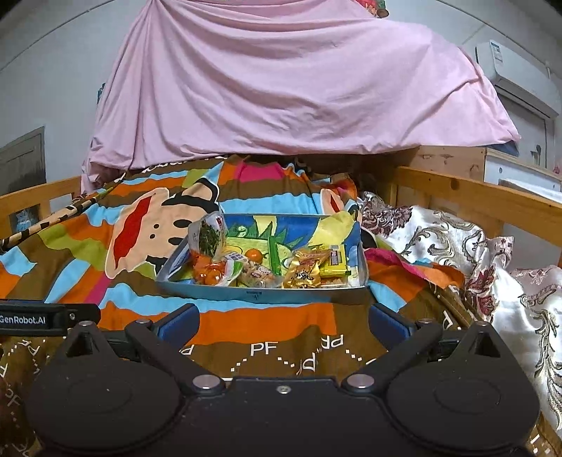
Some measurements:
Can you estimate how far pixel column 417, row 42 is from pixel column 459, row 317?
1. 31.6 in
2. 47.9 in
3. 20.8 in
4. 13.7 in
1
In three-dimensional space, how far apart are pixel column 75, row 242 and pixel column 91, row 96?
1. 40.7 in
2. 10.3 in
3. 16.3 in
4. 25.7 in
1
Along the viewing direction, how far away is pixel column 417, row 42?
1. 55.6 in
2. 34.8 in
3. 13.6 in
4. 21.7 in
4
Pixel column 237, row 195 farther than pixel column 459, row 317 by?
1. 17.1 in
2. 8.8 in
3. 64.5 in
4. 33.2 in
1
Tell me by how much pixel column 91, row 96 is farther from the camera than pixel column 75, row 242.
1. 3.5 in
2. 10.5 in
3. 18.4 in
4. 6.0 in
3
